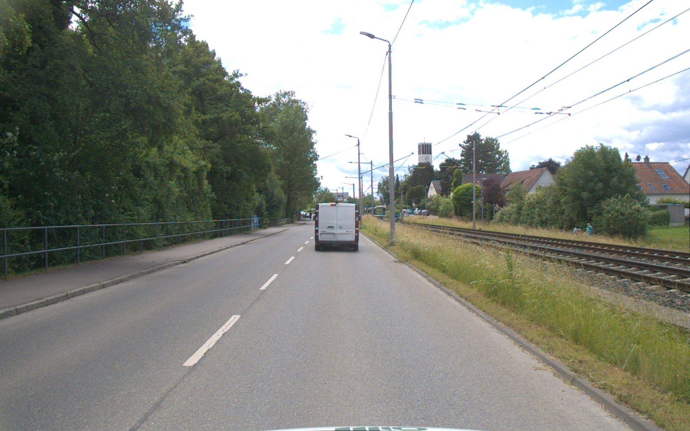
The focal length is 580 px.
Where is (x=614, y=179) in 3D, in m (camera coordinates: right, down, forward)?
(20.64, -2.40, 45.41)

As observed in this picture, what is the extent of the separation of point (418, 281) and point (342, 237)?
9782 millimetres

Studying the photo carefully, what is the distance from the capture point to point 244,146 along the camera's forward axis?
50979 millimetres

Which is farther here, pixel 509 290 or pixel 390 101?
pixel 390 101

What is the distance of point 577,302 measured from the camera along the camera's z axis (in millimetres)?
7363

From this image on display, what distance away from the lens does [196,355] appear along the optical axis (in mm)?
6380

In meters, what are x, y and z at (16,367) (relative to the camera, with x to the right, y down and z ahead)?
(-3.51, 1.56, 6.09)

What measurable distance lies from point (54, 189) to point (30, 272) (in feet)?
8.52

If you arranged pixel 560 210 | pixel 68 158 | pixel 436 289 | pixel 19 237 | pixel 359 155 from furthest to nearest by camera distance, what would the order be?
1. pixel 359 155
2. pixel 560 210
3. pixel 68 158
4. pixel 19 237
5. pixel 436 289

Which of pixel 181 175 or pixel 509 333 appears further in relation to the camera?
pixel 181 175

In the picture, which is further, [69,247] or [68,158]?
[68,158]

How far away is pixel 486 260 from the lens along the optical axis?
439 inches

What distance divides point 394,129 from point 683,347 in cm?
2057

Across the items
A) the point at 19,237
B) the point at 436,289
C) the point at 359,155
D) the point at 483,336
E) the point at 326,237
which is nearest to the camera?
the point at 483,336

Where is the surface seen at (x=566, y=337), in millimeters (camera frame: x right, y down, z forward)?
(2644, 1466, 7119)

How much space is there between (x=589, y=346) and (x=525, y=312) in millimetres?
2284

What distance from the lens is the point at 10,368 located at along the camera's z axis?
20.0 feet

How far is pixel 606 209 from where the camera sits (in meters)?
44.7

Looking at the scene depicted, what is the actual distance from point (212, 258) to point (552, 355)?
17295 millimetres

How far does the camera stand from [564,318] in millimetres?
7240

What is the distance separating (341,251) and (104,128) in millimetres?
10238

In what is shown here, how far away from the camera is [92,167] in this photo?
64.3 ft

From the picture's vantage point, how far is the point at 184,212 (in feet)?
99.7
